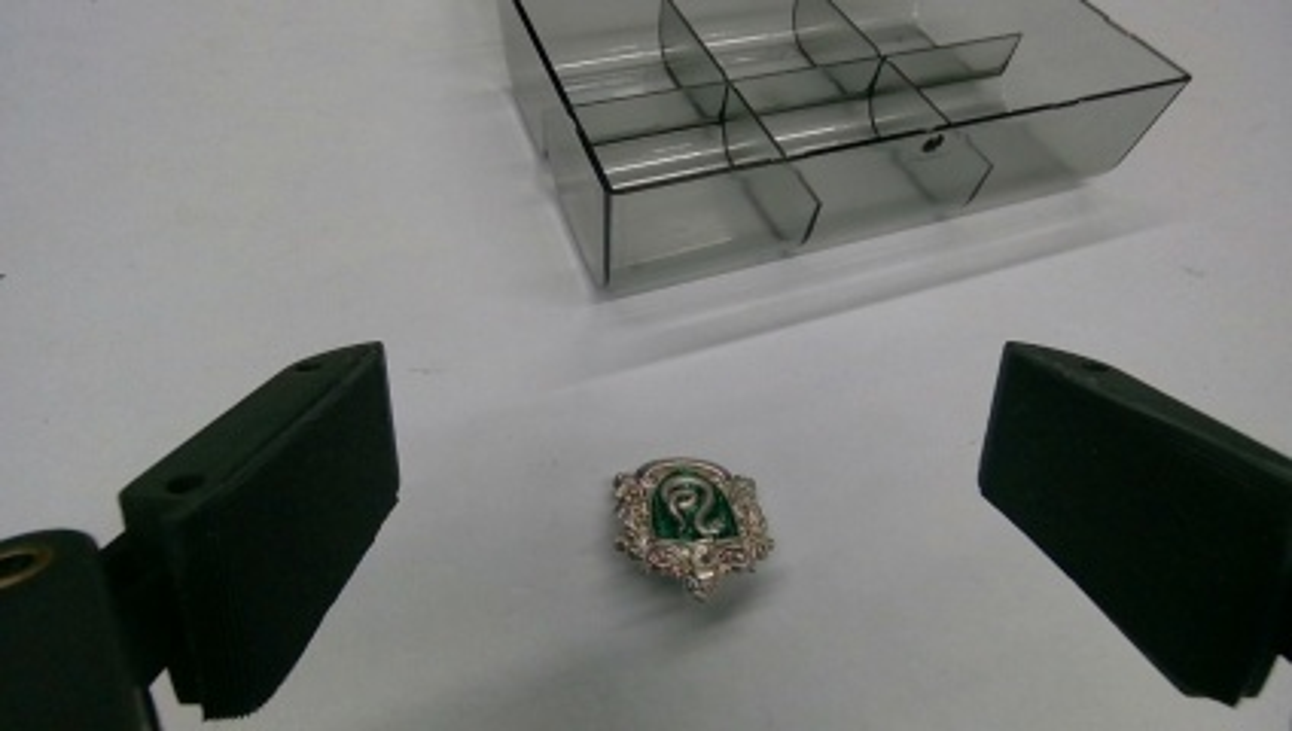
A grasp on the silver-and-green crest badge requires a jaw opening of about 3 centimetres.
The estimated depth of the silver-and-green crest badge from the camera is 14 centimetres.
